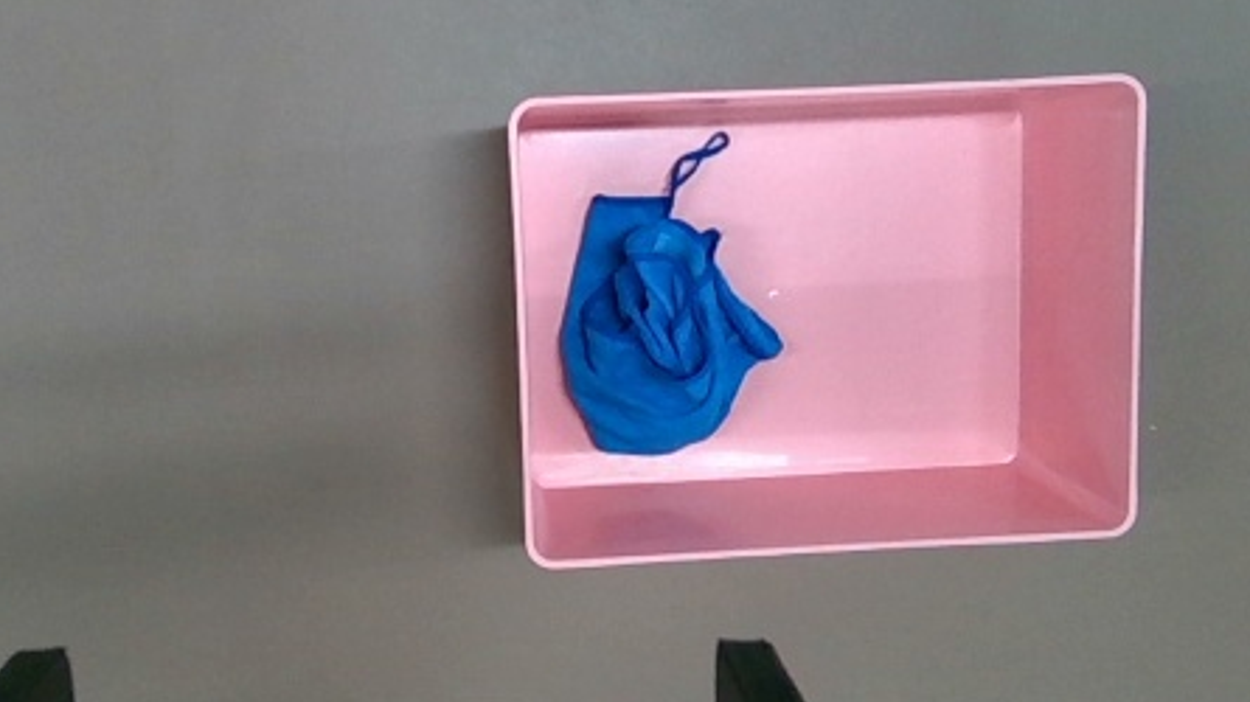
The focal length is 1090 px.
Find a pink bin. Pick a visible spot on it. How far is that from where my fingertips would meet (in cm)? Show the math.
Where the fingertips would meet: pixel (395, 664), depth: about 16.4 cm
Pink bin: pixel (931, 237), depth: about 64.5 cm
Forward = object depth - fingertip depth = 64.5 - 16.4 = 48.1 cm
Right of the fingertips: about 28.7 cm
Down from the fingertips: about -7.8 cm
Straight-line distance = sqrt(forward^2 + right^2 + down^2) = sqrt(48.1^2 + 28.7^2 + (-7.8)^2) = 56.6 cm
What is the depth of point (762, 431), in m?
0.658
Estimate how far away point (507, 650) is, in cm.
67.2
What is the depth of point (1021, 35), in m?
0.633
